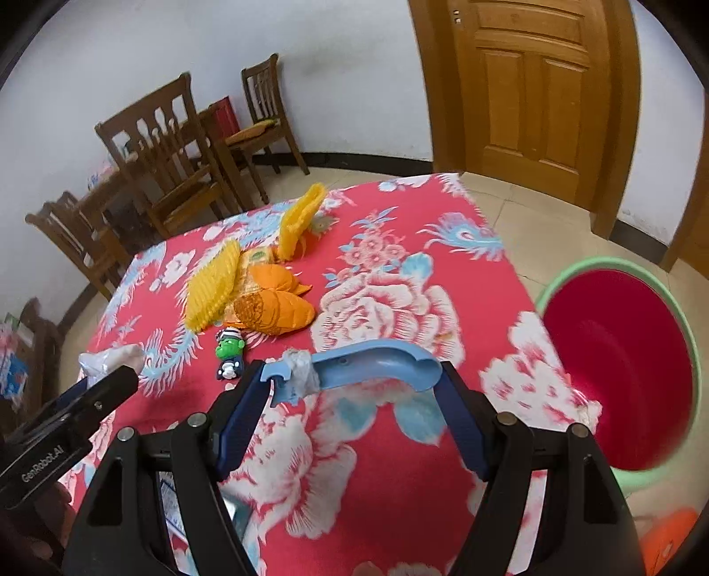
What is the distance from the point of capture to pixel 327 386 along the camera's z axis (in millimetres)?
122

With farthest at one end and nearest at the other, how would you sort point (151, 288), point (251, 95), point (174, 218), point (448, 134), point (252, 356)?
point (251, 95) → point (448, 134) → point (174, 218) → point (151, 288) → point (252, 356)

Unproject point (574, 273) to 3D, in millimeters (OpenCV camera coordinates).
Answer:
(243, -22, 223)

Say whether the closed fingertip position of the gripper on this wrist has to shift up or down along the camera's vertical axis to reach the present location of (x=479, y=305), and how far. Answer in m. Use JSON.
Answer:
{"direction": "up", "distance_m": 0.027}

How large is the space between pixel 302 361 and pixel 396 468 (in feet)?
0.296

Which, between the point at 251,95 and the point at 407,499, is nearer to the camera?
the point at 407,499

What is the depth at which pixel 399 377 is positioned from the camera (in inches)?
4.70

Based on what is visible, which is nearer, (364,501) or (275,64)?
(364,501)

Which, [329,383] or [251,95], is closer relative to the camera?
[329,383]

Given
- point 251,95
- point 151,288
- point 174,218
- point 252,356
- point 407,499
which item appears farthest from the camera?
point 251,95

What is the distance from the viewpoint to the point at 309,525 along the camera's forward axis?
11.8 centimetres

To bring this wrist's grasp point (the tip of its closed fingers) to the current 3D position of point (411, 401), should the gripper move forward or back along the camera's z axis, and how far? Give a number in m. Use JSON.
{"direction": "forward", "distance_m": 0.032}

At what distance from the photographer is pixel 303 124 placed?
1591mm

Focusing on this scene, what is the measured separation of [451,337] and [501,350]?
0.127ft

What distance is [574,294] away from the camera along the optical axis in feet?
0.778

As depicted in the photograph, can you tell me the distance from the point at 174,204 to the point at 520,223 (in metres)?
1.534

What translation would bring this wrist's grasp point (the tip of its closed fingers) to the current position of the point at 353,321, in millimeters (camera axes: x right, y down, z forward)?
(0, -15, 83)

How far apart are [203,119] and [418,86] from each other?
40.60 inches

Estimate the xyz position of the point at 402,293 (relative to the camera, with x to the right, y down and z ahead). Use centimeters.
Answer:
(4.1, 0.0, 22.0)

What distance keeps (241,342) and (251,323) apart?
0.025 m

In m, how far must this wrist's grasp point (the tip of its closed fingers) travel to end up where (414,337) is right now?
0.077

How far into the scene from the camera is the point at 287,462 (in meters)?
0.149

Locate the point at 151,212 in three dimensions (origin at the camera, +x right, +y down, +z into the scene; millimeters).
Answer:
(-813, -331, 854)

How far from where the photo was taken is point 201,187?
1030 mm

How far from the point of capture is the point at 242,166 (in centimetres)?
142.7

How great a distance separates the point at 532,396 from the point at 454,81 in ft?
4.735

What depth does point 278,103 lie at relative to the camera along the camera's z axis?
138.8 cm
